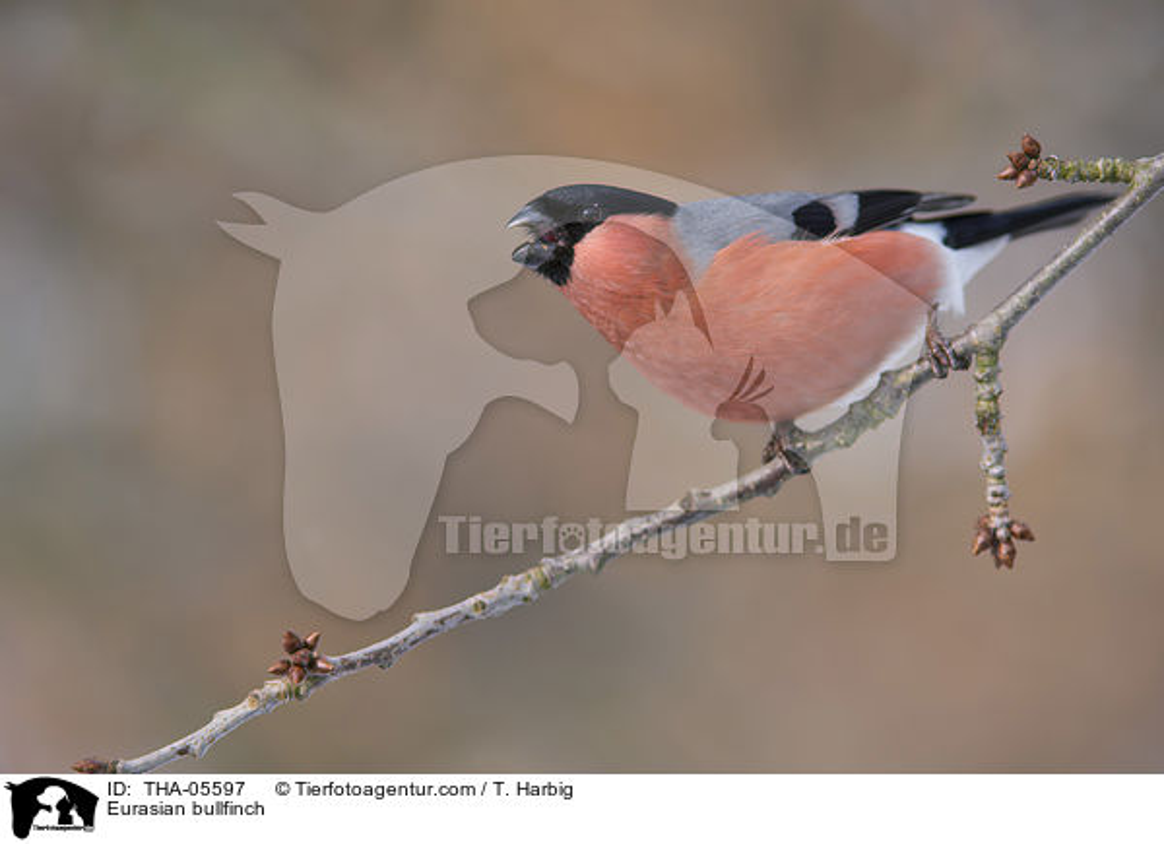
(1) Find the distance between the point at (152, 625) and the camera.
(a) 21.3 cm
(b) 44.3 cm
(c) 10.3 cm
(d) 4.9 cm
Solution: b
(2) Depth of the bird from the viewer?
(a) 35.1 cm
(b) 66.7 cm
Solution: a
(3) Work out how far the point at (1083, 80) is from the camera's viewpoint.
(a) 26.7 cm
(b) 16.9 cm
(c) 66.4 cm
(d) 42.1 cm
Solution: d
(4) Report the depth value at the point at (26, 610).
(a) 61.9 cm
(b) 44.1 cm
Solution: b
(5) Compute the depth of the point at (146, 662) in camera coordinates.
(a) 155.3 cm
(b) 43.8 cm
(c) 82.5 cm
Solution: b
